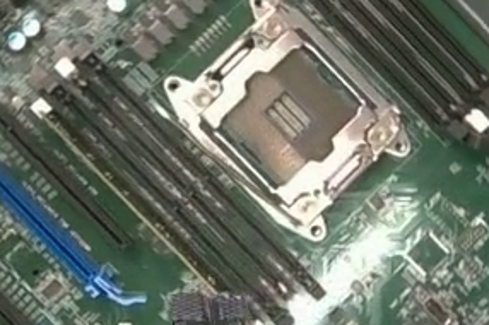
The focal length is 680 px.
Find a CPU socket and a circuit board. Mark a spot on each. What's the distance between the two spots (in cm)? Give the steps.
CPU socket: at (284, 110), depth ≈ 31.3 cm
Circuit board: at (414, 267), depth ≈ 31.3 cm
Gap across the image ≈ 9.6 cm
Depth gap = 31.3 - 31.3 = 0.0 cm
Straight-line distance = √(gap across the image² + depth gap²) = √(9.6² + 0.0²) = 9.6 cm
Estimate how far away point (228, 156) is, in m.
0.31
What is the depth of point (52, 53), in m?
0.31
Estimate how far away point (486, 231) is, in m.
0.31
